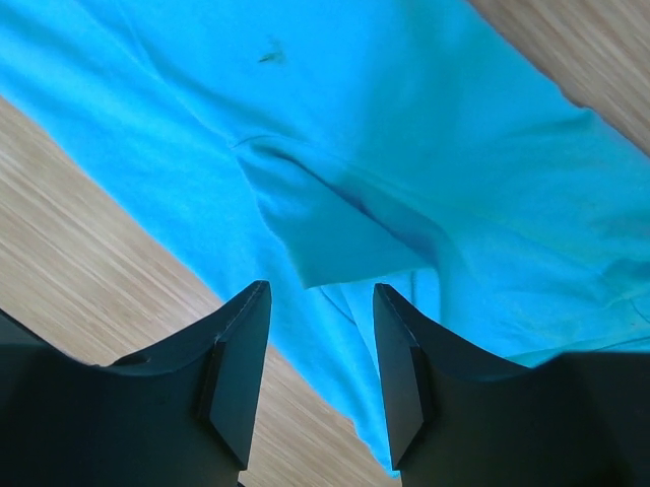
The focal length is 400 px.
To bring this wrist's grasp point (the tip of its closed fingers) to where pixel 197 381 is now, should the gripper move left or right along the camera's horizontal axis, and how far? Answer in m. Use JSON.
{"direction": "left", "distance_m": 0.019}

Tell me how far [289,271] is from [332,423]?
4.93 inches

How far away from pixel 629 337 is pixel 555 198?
0.086 meters

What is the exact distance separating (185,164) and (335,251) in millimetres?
96

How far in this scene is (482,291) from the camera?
0.194 meters

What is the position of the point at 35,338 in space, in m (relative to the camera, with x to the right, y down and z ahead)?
(-0.234, 0.077, 0.316)

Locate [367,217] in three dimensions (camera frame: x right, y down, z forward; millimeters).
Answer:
(19, -12, 183)

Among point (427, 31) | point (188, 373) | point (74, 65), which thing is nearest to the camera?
point (188, 373)

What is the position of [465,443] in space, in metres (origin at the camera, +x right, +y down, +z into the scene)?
(0.021, 0.030, 0.059)

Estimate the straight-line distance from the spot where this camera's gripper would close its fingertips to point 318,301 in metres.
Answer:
0.079

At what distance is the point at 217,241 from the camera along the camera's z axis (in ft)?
0.744

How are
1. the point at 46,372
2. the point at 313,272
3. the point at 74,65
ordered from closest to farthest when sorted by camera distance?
the point at 46,372 → the point at 313,272 → the point at 74,65

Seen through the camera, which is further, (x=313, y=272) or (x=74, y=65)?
(x=74, y=65)

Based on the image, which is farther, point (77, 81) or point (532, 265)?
point (77, 81)

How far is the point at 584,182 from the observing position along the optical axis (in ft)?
0.518

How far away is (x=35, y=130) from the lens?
22.9 centimetres

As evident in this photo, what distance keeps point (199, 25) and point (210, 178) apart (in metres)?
0.071

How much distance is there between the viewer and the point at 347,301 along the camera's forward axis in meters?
0.212

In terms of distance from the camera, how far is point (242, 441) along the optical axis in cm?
10.3

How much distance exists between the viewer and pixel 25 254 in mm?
277

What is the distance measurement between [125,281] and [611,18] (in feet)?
0.948

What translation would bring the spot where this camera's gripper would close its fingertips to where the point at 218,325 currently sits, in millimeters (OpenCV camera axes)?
(-24, 3, -50)

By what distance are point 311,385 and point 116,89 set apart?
20.4 cm

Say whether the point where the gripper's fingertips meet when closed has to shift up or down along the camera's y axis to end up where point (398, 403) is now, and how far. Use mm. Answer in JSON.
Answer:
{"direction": "down", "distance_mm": 21}

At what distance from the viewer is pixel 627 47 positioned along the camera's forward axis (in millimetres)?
148

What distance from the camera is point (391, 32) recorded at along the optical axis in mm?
154

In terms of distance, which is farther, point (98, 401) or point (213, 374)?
point (213, 374)
